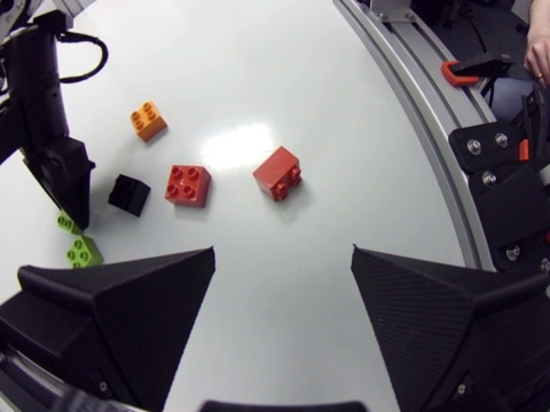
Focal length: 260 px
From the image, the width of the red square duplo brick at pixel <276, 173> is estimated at 3.5 cm.
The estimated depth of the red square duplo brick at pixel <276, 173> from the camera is 19.1 cm.
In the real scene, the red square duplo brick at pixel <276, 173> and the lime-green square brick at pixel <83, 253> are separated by 20.4 cm, point to point.
